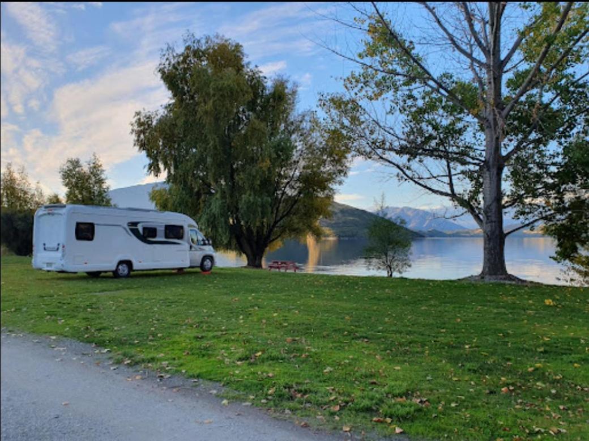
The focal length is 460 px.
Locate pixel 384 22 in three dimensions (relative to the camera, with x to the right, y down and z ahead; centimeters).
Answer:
(254, -559, 1297)

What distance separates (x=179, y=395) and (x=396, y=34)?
12.9m

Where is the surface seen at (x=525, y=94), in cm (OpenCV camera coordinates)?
(847, -460, 1680)

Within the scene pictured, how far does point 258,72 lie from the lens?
31422mm

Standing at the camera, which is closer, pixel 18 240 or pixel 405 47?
pixel 18 240

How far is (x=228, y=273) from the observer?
71.6 feet

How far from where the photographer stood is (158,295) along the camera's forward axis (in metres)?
13.2

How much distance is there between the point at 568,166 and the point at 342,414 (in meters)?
16.7

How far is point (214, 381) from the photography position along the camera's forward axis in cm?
561

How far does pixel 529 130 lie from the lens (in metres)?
16.9

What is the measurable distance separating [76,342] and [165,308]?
11.4ft

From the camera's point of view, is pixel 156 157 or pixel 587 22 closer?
pixel 587 22

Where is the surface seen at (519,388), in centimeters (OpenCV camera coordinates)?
(266, 199, 542)

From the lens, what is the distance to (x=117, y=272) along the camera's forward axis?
60.2 ft

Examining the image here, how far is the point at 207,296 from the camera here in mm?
12922

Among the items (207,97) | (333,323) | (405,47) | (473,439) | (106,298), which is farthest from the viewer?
(207,97)

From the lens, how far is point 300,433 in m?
4.27

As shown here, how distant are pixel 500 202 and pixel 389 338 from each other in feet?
38.2

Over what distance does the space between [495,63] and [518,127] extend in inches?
137

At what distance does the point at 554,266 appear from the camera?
1549 inches

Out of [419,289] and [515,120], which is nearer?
[419,289]

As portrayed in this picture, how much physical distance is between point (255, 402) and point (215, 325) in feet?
12.9

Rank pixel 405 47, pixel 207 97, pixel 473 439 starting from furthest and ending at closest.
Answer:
pixel 207 97 → pixel 405 47 → pixel 473 439
